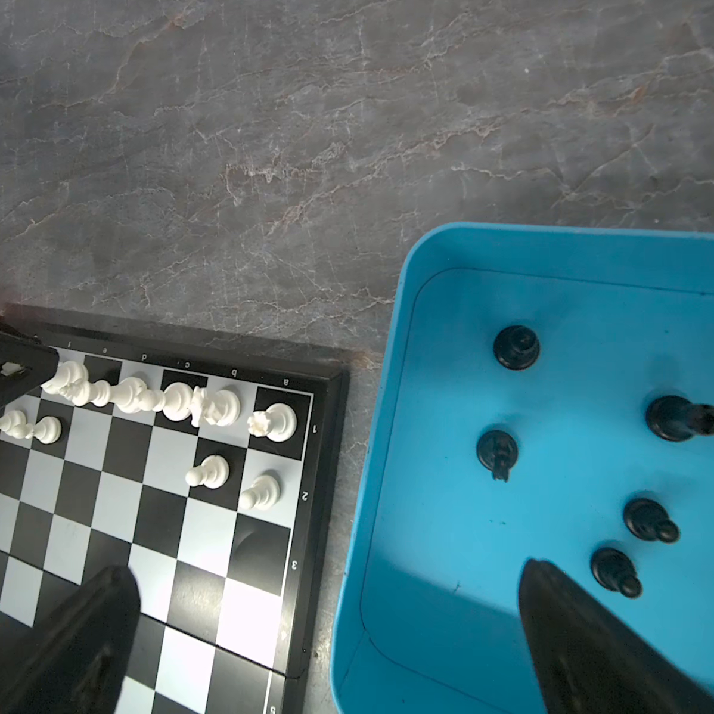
Operator: How far must I translate sideways so my jaws align with the blue tray at (635, 238)? A rough figure will do. Say it as you would aloud.
Robot: right: one hundred five millimetres
Operator: My camera shows the blue tray at (635, 238); should I move up or down in this frame to point straight at it?
Robot: up
Operator: how far is the blue tray at (635, 238) in front of gripper along the direction its pointing
A rough figure will do. Say it as you would aloud.
Robot: seventy-three millimetres
